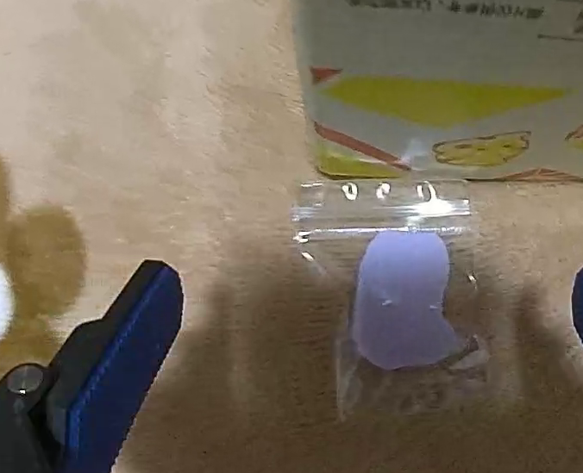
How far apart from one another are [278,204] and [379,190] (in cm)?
3.4

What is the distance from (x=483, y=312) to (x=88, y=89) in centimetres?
16.9

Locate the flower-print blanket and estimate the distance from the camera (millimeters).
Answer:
[41,77], 203 millimeters

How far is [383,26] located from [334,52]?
0.014 meters

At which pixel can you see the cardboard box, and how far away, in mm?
(559,94), 108 mm

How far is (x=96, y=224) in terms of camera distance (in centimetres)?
18.4

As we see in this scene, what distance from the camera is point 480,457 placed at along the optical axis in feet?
0.506

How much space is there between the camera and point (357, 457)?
159mm

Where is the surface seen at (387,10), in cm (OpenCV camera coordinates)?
(1.6, -3.9, 8.5)

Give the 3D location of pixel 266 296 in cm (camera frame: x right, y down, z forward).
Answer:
(-0.8, 2.0, 17.2)

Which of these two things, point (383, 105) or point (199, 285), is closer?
point (383, 105)

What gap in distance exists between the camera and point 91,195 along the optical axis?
0.187m

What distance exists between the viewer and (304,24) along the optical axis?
0.309ft

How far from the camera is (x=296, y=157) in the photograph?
0.181 m

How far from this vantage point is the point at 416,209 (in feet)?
0.563

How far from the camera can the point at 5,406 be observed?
7.4 centimetres

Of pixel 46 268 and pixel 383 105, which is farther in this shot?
pixel 46 268

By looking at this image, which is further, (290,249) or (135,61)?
(135,61)

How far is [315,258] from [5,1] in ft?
0.641
